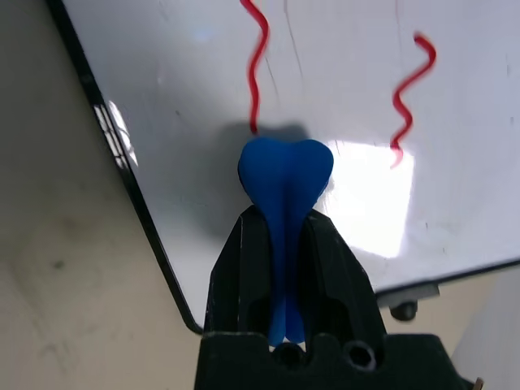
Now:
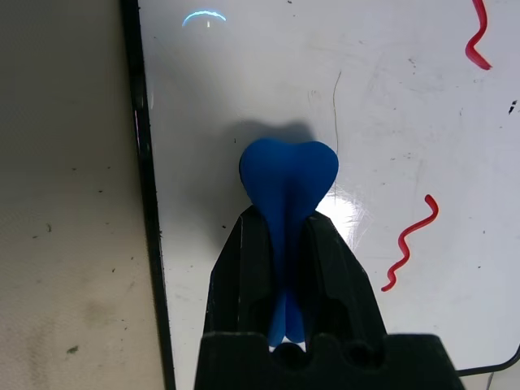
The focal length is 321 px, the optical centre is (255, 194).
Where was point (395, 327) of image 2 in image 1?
[422, 217]
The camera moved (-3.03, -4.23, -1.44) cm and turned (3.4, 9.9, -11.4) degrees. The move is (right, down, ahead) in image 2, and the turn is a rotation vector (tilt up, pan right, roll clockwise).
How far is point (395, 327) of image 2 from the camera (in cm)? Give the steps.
In image 1: (422, 217)
Lens distortion: small
With the camera's turn undone = (422, 217) rotated by (-3.4, -9.9, 11.4) degrees = (349, 259)
Shift in y = 259 − 327 = -68 px
Pixels from centre = 259 − 194 = 65 px
Depth = (focal length × move down − pixels from centre × move ahead) / shift = (321 × (-4.23) − 65 × (-1.44)) / (-68) = (-1357.83 − (-93.6)) / (-68) = -1264.23 / (-68) = 18.6 cm
